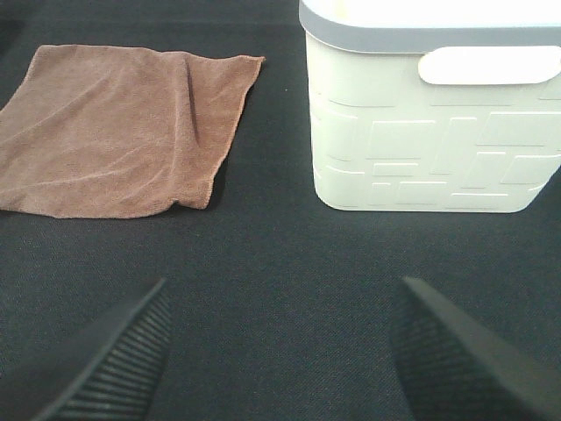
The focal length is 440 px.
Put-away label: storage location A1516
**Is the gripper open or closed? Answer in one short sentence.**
The gripper is open.

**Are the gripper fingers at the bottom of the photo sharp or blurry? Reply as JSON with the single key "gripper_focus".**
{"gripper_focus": "blurry"}

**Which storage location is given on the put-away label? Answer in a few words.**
A1516

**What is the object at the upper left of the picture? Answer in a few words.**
A brown cloth

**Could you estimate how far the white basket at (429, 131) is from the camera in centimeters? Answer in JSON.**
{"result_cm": 32.1}

